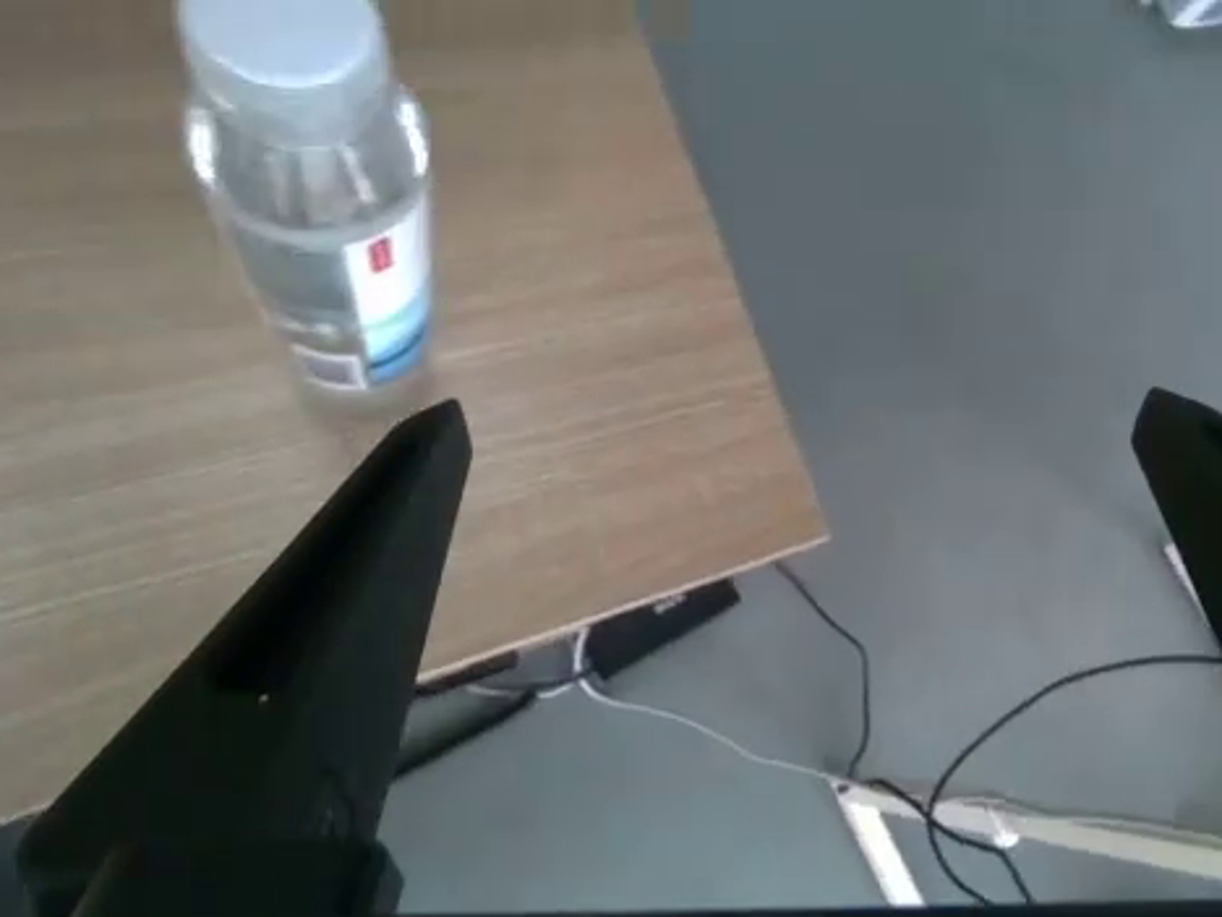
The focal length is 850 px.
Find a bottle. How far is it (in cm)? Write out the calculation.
Location: (301, 121)
Edges: (211, 203), (427, 189)
Size in the image = √((427 - 211)² + (203 - 189)²) = 216 px
Real size ≈ 5.5 cm
Depth = focal length · real size / size in the image = 850 · 5.5 / 216 = 21.6 cm
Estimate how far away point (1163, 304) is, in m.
1.563
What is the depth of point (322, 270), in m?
0.234
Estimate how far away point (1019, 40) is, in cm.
161.3
